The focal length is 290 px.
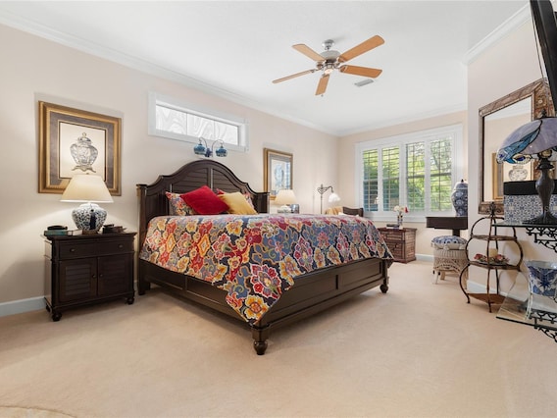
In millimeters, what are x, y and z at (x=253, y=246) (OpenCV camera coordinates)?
(-185, 271, 2048)

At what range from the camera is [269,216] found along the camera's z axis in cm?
249

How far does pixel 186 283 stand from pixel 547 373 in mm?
2640

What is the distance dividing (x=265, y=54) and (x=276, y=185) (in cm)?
244

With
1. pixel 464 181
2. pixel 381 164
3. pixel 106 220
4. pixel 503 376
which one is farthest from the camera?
pixel 381 164

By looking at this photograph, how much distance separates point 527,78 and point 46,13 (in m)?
4.69

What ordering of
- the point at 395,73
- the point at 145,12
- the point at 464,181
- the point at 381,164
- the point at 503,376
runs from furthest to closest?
the point at 381,164 > the point at 464,181 > the point at 395,73 > the point at 145,12 > the point at 503,376

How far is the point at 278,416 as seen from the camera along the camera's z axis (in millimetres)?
1384

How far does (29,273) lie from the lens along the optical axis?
277 centimetres

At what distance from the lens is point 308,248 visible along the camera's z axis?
7.81 ft

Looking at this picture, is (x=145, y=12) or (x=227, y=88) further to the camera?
(x=227, y=88)

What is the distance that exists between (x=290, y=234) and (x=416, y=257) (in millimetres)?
4424

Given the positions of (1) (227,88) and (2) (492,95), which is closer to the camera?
(2) (492,95)

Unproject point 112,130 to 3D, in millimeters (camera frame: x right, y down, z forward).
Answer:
(-1992, -931, 3324)

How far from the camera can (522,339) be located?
7.41 feet

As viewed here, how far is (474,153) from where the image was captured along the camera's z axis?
3.60 metres

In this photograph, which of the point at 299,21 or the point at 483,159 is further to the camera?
the point at 483,159

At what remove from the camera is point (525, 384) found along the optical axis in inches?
66.2

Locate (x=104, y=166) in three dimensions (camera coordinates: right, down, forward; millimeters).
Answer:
(-2044, -499, 3253)

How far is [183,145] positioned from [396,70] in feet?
10.3

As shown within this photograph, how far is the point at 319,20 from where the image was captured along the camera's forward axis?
287 centimetres

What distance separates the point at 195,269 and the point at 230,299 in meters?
0.57

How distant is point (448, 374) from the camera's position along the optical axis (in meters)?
1.77
